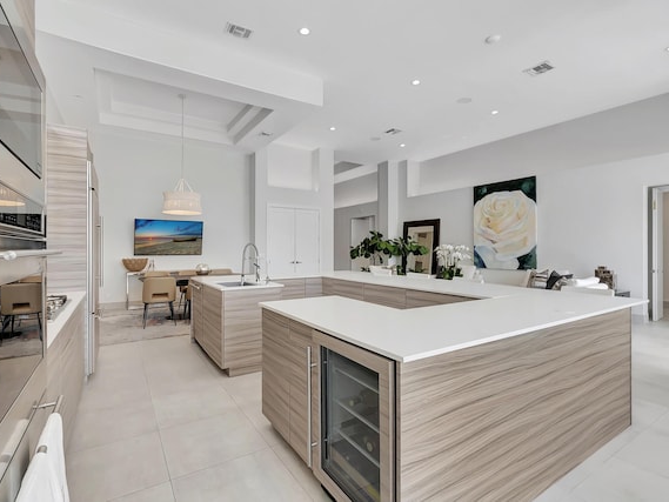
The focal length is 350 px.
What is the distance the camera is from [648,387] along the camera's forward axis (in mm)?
3085

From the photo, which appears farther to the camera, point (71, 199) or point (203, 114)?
point (203, 114)

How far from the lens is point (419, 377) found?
4.14 ft

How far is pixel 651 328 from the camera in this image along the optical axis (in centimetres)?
524

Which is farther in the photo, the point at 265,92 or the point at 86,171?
the point at 265,92

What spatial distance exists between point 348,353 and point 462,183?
299 inches

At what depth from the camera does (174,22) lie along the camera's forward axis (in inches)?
133

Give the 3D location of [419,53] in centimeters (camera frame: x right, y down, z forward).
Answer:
(97, -228, 407)

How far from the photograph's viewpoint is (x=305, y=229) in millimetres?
7535

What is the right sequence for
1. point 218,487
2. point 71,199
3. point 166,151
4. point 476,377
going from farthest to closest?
point 166,151 → point 71,199 → point 218,487 → point 476,377

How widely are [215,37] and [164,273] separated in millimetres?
4231

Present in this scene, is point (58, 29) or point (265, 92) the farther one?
point (265, 92)

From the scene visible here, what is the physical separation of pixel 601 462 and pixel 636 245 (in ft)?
16.3

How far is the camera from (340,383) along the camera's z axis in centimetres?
165

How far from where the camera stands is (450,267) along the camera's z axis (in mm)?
4030

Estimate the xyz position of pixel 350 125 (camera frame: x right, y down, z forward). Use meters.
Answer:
(0.29, -2.29, 6.38)

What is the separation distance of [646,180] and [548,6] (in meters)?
3.69

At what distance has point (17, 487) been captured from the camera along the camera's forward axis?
2.63 ft

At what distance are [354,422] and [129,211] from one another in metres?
6.55

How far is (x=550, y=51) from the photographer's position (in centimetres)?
407

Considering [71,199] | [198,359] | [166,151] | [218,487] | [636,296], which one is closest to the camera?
[218,487]

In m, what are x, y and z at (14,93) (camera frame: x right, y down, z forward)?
(-0.77, -0.38, 0.81)

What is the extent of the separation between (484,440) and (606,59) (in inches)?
193
